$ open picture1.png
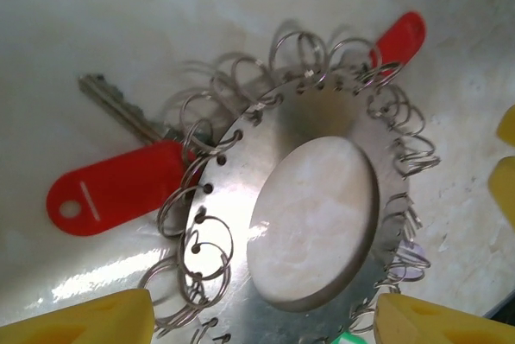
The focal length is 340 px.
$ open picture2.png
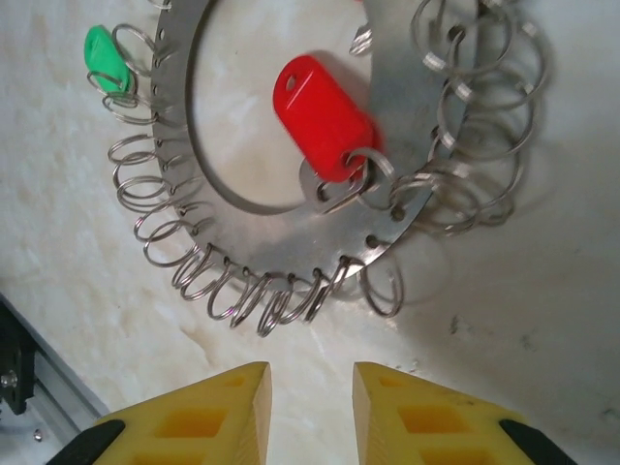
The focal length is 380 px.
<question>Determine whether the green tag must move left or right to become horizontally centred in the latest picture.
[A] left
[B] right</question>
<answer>B</answer>
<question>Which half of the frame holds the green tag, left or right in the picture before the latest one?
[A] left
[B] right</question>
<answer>B</answer>
